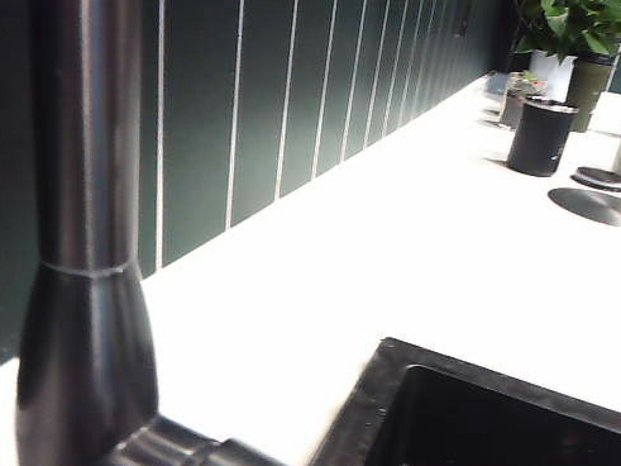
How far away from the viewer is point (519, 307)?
0.482 metres

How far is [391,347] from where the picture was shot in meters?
0.390

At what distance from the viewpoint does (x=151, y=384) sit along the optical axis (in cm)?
18.5

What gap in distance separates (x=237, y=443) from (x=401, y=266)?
1.207ft

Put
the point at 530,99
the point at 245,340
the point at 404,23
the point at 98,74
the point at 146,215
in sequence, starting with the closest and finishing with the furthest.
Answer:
1. the point at 98,74
2. the point at 146,215
3. the point at 245,340
4. the point at 404,23
5. the point at 530,99

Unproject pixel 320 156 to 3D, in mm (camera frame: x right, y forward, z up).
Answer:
(10, 548, 72)

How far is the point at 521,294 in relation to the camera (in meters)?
0.506

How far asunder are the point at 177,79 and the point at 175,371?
0.558 feet

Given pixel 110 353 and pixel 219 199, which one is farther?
pixel 219 199

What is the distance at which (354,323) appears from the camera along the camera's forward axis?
427 mm

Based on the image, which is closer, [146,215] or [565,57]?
[146,215]

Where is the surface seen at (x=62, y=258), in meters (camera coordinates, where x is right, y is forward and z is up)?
(-0.063, 0.152, -0.007)

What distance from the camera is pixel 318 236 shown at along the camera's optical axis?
0.566 m

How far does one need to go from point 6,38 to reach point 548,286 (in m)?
0.468

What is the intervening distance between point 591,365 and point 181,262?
0.303 m

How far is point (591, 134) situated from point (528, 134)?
1.825 feet

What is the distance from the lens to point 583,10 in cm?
140.4

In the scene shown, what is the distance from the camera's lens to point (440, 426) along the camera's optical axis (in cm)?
37.6

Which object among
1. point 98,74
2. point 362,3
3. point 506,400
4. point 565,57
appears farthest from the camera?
point 565,57

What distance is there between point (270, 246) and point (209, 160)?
11.4 centimetres

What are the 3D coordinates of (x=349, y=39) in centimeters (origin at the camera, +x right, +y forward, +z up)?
(3.7, 53.8, 17.7)

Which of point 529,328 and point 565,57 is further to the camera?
point 565,57

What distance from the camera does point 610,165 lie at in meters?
1.049
